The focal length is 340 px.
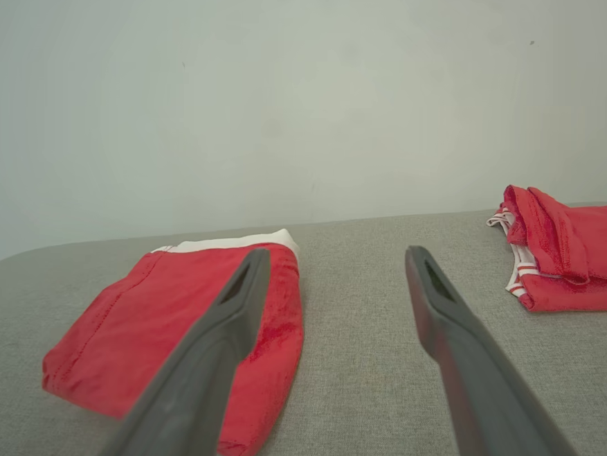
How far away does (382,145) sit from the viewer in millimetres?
598

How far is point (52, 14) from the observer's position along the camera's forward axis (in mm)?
653

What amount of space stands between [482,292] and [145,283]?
0.959ft

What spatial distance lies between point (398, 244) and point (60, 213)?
79.8 cm

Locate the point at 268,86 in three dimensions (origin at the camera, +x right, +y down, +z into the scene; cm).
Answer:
(-5.9, -24.3, 60.6)

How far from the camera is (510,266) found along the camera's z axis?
0.306m

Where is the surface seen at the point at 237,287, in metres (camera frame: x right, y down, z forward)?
(-0.018, 0.017, 0.097)

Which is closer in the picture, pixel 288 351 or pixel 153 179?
pixel 288 351

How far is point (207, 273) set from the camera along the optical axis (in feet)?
0.981

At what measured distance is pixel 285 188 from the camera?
67.6 cm

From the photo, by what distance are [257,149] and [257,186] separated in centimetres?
7.3

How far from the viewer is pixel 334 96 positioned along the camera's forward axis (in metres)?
0.586

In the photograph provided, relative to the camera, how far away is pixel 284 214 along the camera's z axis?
700 millimetres

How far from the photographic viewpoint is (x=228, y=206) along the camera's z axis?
721mm

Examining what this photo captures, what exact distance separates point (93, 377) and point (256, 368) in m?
0.105

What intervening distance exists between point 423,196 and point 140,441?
2.036ft

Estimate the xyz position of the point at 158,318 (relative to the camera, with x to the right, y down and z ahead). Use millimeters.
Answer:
(-110, 69, 269)

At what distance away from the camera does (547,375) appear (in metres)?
0.199

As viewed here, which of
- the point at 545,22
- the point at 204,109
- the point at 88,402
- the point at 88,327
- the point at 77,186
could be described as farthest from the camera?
the point at 77,186

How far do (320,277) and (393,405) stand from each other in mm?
159

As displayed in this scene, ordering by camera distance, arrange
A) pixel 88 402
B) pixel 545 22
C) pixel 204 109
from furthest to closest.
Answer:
pixel 204 109 → pixel 545 22 → pixel 88 402

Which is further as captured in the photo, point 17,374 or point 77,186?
point 77,186

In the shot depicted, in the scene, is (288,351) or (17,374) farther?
(17,374)
